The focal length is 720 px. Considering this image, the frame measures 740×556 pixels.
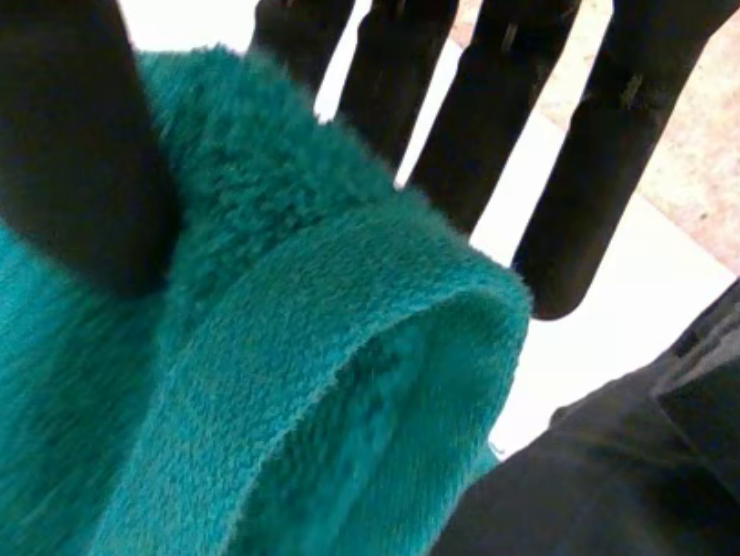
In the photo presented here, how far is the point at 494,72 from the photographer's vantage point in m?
0.13

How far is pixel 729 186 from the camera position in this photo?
1.774 feet

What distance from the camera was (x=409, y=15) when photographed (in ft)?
0.44

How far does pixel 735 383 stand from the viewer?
17.4cm

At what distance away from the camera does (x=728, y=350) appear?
0.22 meters

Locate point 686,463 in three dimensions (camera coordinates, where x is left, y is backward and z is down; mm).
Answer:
(-92, -213, 54)

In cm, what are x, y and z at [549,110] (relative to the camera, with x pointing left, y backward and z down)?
(-14.3, -59.1, -13.4)

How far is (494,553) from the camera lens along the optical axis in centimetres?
19.7

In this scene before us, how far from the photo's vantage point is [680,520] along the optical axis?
0.640ft

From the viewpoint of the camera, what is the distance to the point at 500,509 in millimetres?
209

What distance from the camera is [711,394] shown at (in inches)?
6.94

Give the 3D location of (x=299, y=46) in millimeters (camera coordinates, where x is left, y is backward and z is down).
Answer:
(13, -134, -43)
